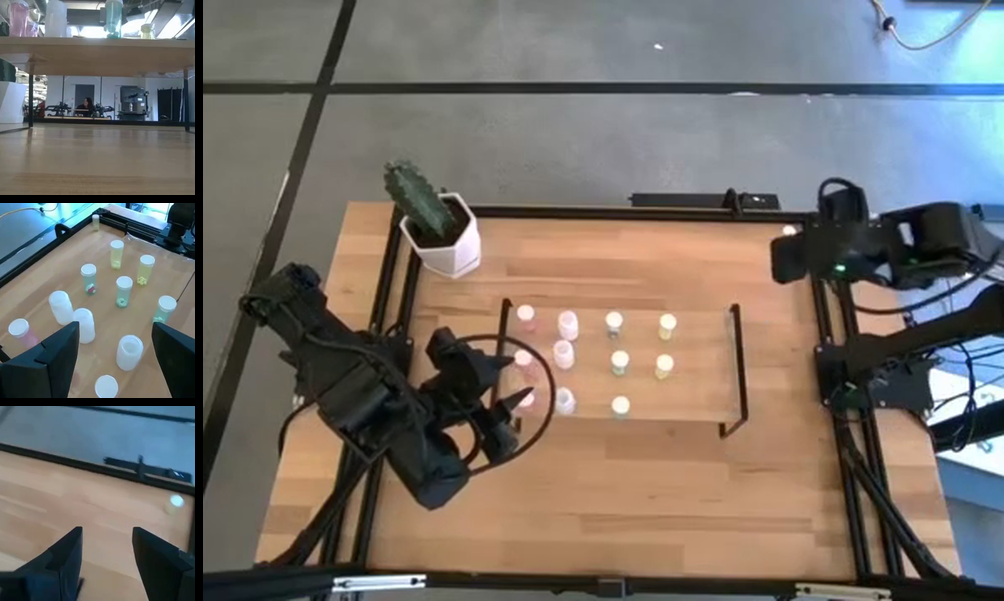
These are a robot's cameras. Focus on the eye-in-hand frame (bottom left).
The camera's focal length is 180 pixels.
[request] Which direction and how far sideways to align the fingertips with the stray yellow bottle at pixel (173, 502)?
[reply] Maybe 19.3 cm right.
[request] Estimate depth: the stray yellow bottle at pixel (173, 502).
[reply] The camera is 44.9 cm from the stray yellow bottle at pixel (173, 502).
